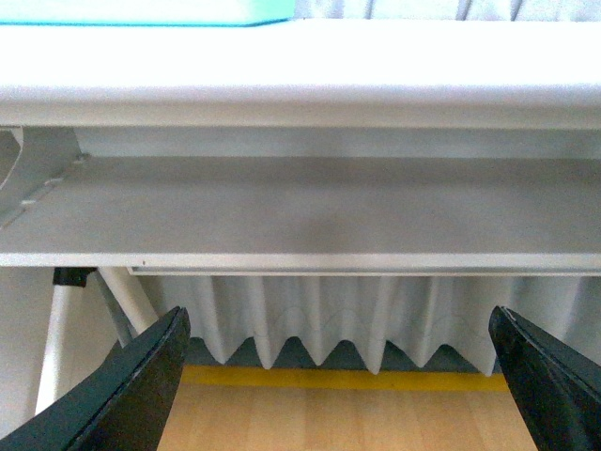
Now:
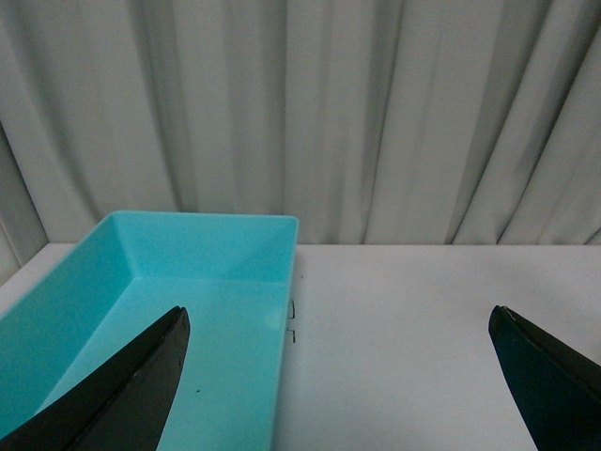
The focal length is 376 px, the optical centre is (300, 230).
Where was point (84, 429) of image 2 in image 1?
on the gripper
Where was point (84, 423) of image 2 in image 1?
on the gripper
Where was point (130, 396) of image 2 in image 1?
on the gripper
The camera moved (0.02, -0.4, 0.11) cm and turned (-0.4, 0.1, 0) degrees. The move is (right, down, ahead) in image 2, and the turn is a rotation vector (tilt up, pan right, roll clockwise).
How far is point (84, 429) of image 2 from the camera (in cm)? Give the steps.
Same point in image 1: it moves with the camera, so can't triangulate
Estimated depth ≈ 6.0 cm
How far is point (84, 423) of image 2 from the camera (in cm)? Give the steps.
Same point in image 1: it moves with the camera, so can't triangulate
Estimated depth ≈ 6.1 cm
